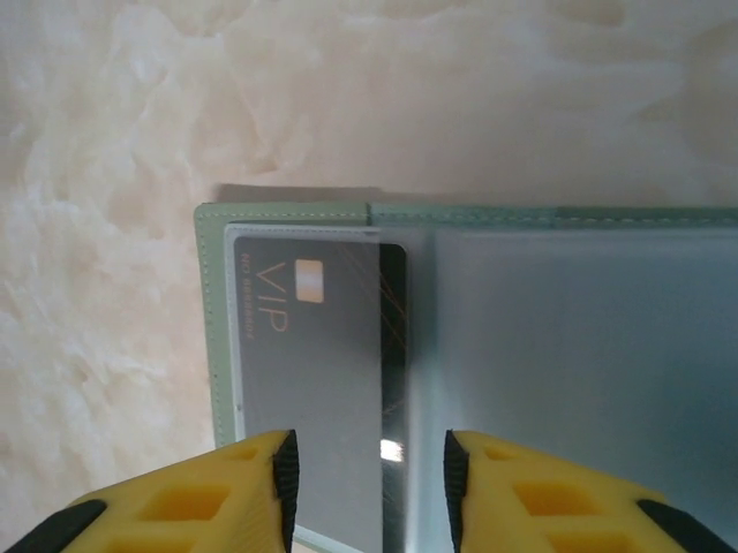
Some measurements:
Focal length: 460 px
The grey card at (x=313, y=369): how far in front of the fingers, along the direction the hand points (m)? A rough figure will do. 0.03
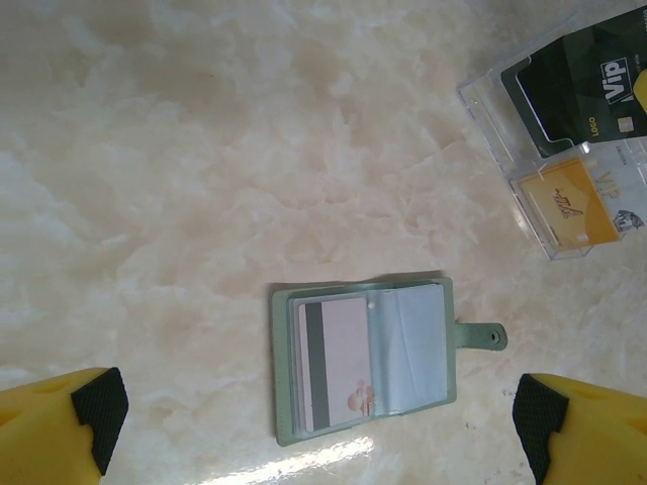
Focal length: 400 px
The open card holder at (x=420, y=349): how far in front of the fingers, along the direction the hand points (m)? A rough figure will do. 0.18
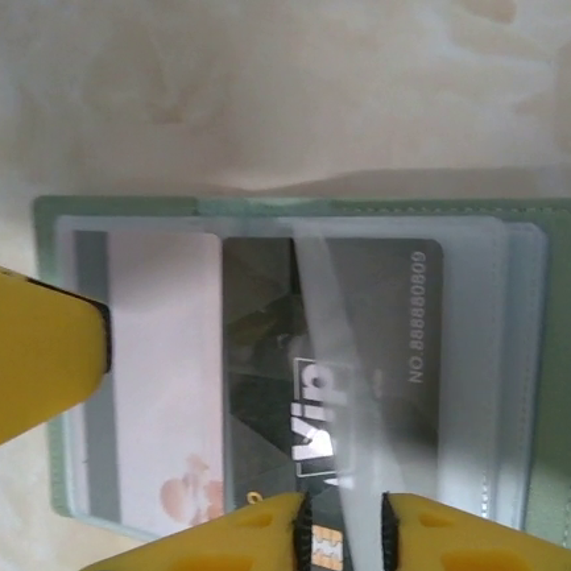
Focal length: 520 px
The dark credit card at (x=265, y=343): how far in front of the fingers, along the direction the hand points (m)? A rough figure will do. 0.04
